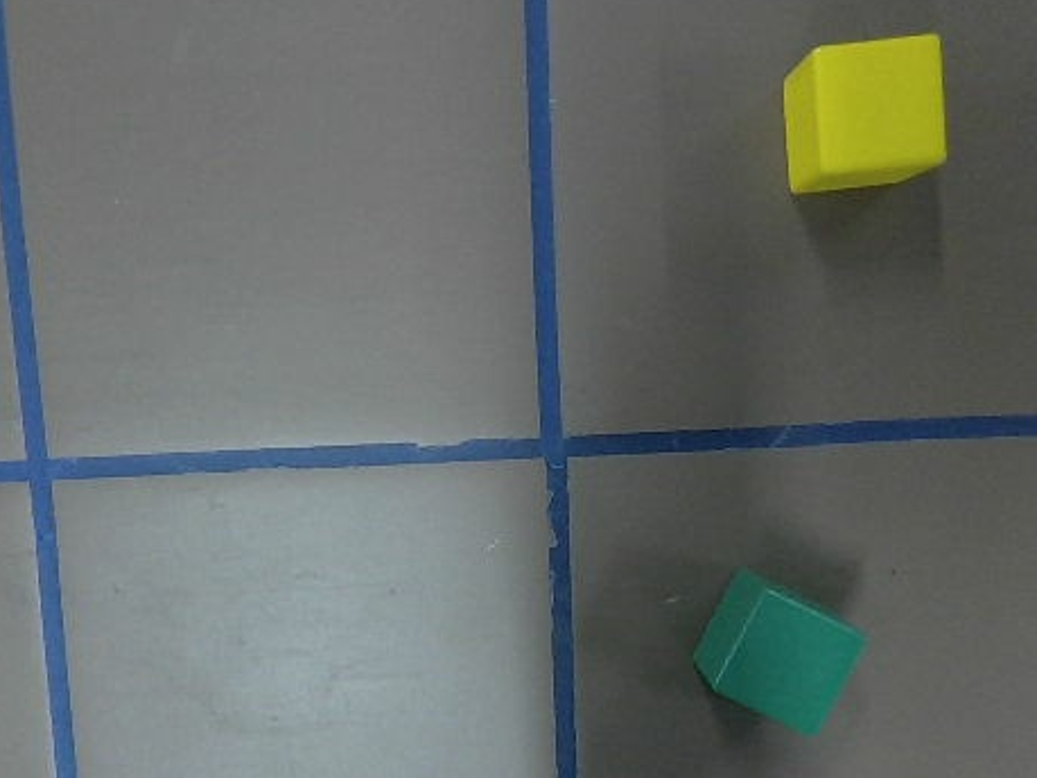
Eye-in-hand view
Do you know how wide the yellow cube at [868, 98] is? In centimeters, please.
I'd say 6.0cm.
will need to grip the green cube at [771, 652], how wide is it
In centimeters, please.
Roughly 6.5cm.
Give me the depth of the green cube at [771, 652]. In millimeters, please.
443mm, roughly.
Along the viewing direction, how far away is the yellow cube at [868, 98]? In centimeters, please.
About 41.4cm from the camera.
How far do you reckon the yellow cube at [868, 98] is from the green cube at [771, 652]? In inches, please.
Roughly 8.9in in a straight line.
